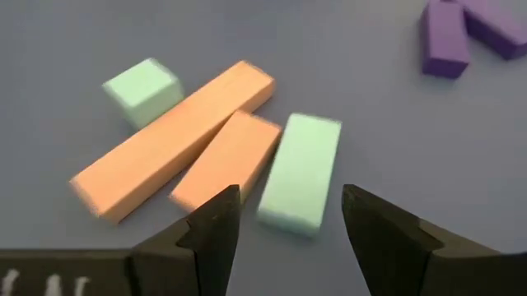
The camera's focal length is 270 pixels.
If I push the orange block @ [118, 182] from its right side, will it move away from the centre or toward the centre of the photo?
Away from the centre
Which direction, right or left, should a viewer glance to move from the purple block @ [443, 31] over to the orange block @ [118, 182] in this picture?
Left
A rope from the camera is just long enough to reach the purple block @ [443, 31]. Would it reach the orange block @ [118, 182] too?
Yes
With x growing to the right, is centre_x minus the mint-teal cube @ [145, 89]'s x less than zero?
No
If the purple block @ [443, 31] is ranked as more distant from the camera than the orange block @ [118, 182], is that ranking wrong or correct?
Correct
If the camera image were accidentally flipped horizontally once, which side of the gripper would the purple block @ [443, 31] be on, right or left?
Left
